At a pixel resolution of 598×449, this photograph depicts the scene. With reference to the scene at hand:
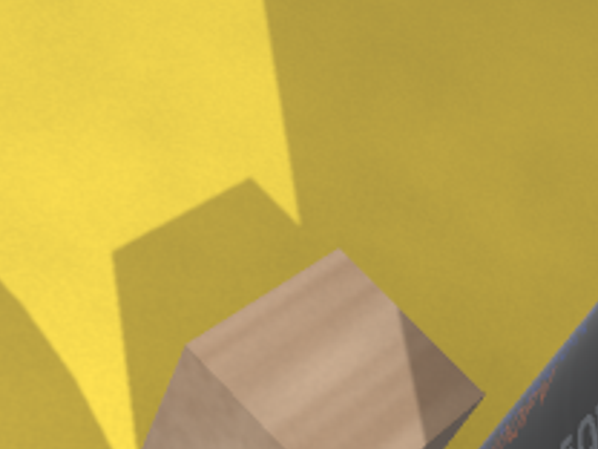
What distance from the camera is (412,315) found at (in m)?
0.17

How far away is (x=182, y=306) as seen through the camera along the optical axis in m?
0.16

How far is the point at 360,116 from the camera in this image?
0.20 metres

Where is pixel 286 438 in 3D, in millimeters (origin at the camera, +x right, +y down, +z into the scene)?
(-1, 21, 127)

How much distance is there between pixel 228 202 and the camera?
176mm

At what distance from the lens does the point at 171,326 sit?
0.525ft

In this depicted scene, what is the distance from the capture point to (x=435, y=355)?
13.9 centimetres

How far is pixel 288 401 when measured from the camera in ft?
0.42

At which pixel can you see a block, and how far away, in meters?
[303, 421], 0.128 meters

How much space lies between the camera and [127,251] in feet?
0.54
